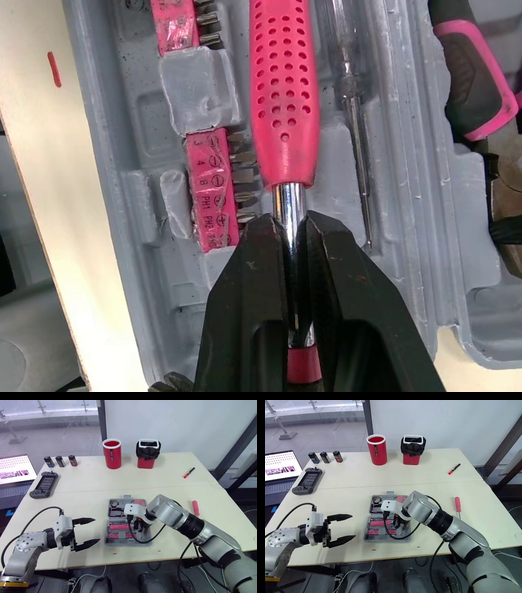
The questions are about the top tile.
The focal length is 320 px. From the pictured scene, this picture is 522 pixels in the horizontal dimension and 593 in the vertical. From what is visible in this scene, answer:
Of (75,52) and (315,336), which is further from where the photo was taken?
(75,52)

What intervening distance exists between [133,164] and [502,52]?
0.482 feet

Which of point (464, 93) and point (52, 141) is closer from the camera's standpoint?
point (464, 93)

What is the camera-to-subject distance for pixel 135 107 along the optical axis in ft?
0.44

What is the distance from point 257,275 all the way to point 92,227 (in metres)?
0.11

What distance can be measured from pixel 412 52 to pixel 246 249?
94 millimetres

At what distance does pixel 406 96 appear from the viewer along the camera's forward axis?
113 mm

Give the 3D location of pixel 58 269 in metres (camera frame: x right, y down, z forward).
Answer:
(-0.099, 0.034, 0.154)

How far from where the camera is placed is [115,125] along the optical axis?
13.1cm

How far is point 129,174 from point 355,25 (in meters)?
0.10

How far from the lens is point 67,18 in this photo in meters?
0.13

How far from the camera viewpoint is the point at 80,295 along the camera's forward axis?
0.15 m

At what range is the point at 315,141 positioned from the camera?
101 mm

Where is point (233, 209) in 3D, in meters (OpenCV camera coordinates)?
(-0.012, 0.005, 0.128)

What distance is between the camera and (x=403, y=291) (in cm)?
11.8

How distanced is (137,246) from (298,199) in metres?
0.07

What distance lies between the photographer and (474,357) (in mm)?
120

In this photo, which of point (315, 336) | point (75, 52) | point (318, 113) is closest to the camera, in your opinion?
point (315, 336)

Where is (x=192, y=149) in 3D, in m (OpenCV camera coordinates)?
(-0.027, -0.019, 0.124)

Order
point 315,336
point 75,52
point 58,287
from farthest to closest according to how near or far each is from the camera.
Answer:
point 58,287
point 75,52
point 315,336

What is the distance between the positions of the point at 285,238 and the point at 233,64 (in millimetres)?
75

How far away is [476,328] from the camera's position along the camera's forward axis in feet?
0.40

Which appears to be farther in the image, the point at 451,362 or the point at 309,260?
the point at 451,362
